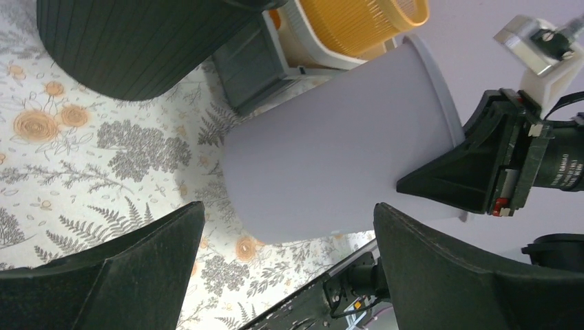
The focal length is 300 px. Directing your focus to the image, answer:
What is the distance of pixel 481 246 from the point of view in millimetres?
767

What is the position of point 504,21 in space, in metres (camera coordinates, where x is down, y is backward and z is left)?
(-0.335, -0.666, -0.480)

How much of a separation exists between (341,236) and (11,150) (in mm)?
588

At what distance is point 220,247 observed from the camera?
46.5 cm

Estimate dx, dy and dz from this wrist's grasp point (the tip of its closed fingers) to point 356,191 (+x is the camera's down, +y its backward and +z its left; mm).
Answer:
(7, -177, -71)

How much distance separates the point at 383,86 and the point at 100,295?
29.5cm

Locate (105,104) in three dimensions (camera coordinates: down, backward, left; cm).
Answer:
(-8.7, -40.2, 25.9)

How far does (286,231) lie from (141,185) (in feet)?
0.69

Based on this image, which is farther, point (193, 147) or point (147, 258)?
point (193, 147)

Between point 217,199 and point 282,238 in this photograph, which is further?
point 217,199

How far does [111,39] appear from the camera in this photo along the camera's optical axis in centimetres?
30.5

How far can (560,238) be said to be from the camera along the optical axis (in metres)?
0.42

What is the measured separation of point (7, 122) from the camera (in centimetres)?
32.5

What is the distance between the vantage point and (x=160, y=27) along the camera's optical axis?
28.2cm

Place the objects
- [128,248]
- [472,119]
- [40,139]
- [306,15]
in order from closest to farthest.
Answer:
1. [128,248]
2. [472,119]
3. [40,139]
4. [306,15]

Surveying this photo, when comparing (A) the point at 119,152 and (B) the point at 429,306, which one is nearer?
(B) the point at 429,306

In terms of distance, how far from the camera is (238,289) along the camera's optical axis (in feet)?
1.53

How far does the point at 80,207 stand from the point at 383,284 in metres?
0.52

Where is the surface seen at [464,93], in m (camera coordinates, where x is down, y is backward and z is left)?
(-0.189, -0.738, -0.430)

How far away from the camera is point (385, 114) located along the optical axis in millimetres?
298

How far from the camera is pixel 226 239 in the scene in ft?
1.56

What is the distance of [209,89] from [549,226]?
31.67 inches

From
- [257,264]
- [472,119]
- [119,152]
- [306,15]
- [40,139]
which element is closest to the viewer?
[472,119]

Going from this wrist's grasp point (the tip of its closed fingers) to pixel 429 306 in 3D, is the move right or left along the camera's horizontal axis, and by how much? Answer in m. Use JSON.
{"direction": "right", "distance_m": 0.043}

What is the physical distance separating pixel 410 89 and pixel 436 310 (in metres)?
0.25

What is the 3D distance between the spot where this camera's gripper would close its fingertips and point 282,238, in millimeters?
256

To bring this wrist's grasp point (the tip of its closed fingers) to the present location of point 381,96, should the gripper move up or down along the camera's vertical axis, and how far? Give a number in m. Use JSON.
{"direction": "up", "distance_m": 0.092}
